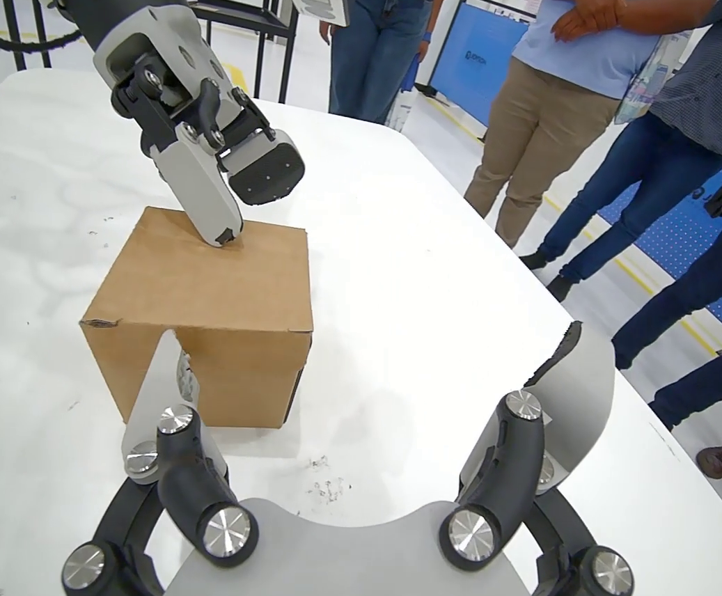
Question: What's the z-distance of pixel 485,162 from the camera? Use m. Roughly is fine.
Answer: 1.22 m.

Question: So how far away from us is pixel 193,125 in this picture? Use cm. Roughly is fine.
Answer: 16 cm from the camera.

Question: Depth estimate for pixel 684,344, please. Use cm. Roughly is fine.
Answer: Its depth is about 184 cm.

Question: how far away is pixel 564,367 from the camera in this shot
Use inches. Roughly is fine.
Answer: Pixel 564,367 sits about 3 in away.

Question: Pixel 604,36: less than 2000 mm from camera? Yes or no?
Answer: yes

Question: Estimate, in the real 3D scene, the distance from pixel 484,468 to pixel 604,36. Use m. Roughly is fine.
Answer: Around 1.25 m, point to point.

